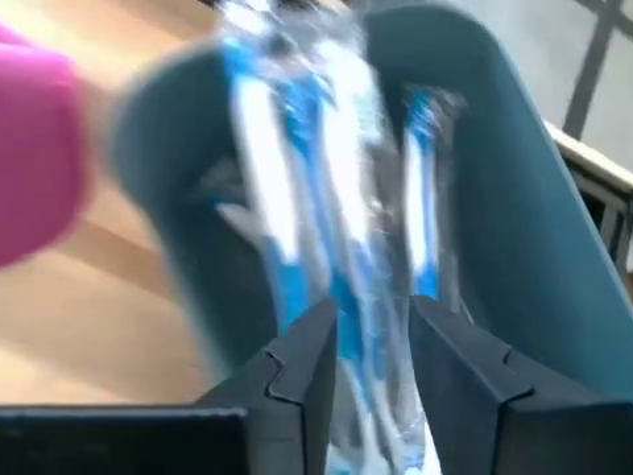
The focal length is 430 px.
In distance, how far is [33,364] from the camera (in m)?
0.178

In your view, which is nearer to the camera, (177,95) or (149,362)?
(177,95)

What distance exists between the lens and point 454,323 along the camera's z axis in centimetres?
8.5

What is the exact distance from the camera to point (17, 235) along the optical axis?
0.180 metres

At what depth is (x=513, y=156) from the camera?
6.23 inches

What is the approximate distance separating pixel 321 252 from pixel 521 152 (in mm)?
85

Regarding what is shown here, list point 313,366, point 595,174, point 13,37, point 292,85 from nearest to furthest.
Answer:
point 313,366, point 292,85, point 13,37, point 595,174

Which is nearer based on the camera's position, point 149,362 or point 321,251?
point 321,251

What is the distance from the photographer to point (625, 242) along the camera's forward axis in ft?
0.733

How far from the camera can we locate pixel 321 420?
77 mm

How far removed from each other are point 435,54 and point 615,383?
0.143 m

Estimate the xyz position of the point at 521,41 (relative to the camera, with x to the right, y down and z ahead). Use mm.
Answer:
(660, -630, 1337)

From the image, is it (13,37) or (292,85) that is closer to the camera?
(292,85)

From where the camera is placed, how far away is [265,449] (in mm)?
40

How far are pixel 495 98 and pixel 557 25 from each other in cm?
157.9

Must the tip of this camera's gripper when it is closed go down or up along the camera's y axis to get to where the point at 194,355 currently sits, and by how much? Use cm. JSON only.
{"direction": "down", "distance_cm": 3.3}

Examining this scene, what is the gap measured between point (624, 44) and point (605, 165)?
164.5 cm

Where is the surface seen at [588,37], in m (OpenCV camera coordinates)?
(0.931, -0.683, 1.406)

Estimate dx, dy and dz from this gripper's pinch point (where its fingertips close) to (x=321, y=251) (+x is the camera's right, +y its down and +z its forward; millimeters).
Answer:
(-15, -14, 29)

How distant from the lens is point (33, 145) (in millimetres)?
175

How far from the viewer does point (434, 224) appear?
157 mm

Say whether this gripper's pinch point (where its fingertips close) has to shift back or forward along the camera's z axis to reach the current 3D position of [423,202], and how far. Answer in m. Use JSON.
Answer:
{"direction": "forward", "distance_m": 0.046}

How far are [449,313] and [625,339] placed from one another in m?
0.104

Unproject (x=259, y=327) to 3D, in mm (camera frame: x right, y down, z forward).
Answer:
(-25, 41, 194)

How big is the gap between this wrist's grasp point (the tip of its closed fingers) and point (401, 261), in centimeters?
4.7

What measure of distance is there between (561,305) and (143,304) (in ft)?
0.574

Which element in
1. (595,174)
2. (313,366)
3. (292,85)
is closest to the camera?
(313,366)
